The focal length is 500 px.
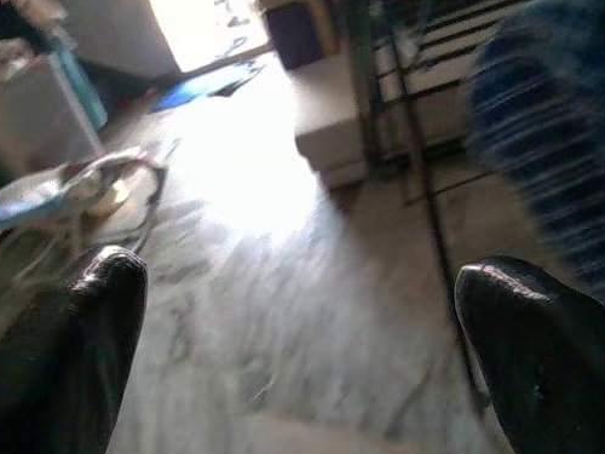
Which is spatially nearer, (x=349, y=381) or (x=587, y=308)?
(x=587, y=308)

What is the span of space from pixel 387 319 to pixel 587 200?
0.757 meters

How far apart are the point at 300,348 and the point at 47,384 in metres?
0.993

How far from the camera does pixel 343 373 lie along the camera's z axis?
0.945m

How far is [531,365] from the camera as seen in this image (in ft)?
0.249

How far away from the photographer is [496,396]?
89mm

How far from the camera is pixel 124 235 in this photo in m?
1.607

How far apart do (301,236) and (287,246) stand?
49mm

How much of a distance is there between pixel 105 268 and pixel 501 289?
6.5cm

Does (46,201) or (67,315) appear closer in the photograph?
(67,315)

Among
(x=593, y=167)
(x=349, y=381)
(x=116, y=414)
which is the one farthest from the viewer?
(x=349, y=381)

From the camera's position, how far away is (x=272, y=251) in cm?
131.4

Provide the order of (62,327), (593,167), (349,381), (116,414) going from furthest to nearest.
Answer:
(349,381) > (593,167) > (116,414) > (62,327)

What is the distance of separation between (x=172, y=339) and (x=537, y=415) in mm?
1155

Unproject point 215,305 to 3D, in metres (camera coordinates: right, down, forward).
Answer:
(-0.215, 0.196, 1.206)

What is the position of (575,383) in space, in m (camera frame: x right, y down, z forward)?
(0.036, 0.021, 0.065)

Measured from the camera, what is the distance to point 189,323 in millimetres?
1180

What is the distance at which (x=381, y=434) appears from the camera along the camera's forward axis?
83.4 cm

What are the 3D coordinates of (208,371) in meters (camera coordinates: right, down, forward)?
(-0.203, 0.312, 1.043)

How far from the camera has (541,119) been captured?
0.297 m

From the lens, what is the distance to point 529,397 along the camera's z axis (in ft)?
0.253

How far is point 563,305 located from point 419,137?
0.644m

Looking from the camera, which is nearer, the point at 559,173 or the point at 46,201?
the point at 559,173
